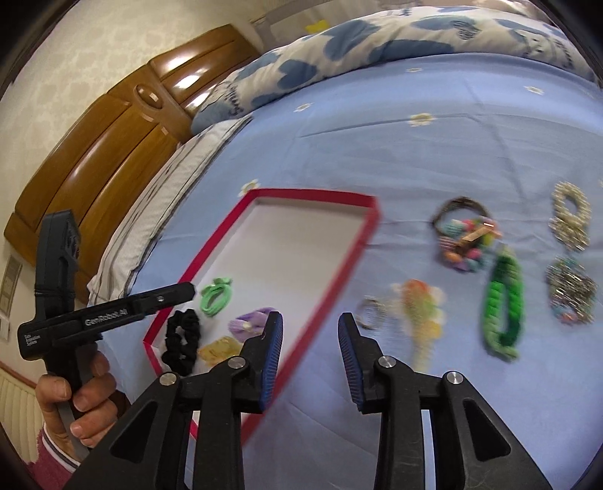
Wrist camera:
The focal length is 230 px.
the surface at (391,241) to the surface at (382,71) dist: 0.590 m
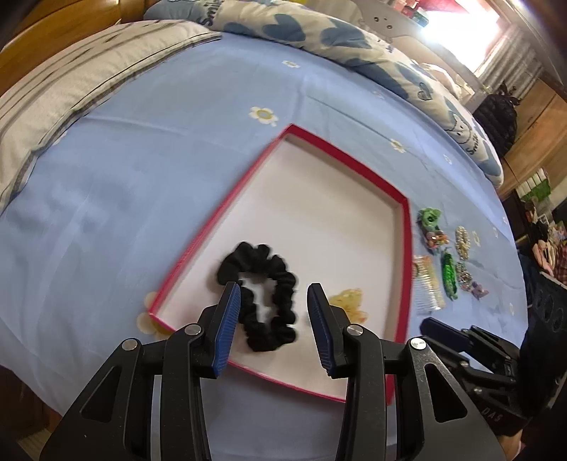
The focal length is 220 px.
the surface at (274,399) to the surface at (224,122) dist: 0.323 m
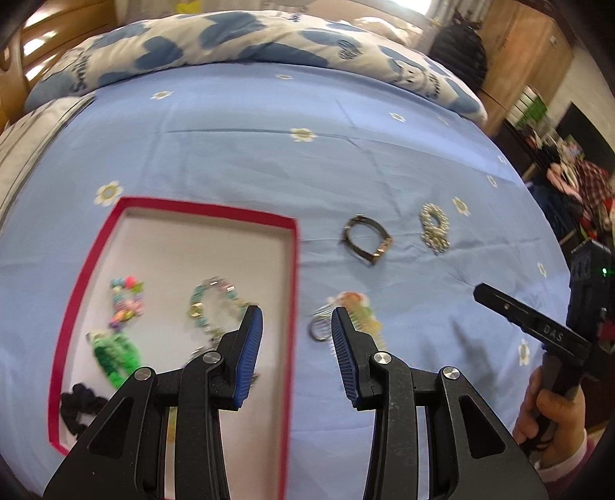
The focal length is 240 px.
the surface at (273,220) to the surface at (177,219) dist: 0.110 m
